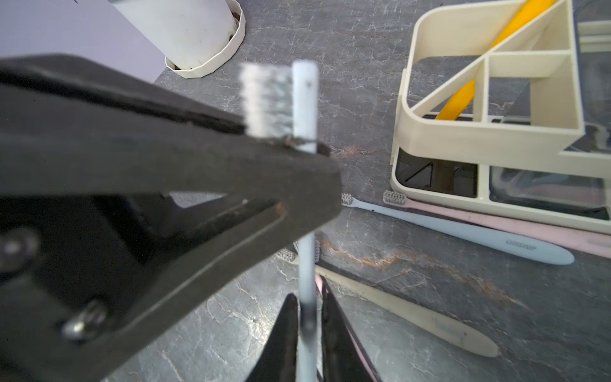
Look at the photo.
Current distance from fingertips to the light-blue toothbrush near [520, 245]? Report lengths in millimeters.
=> 178 mm
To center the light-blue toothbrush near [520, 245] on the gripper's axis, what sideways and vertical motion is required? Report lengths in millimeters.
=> right 163 mm / down 24 mm
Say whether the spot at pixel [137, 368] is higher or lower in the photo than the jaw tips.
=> lower
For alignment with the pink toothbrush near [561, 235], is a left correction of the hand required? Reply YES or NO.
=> NO
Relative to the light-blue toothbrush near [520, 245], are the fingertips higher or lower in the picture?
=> lower
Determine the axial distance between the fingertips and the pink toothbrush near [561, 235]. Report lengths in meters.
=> 0.067 m
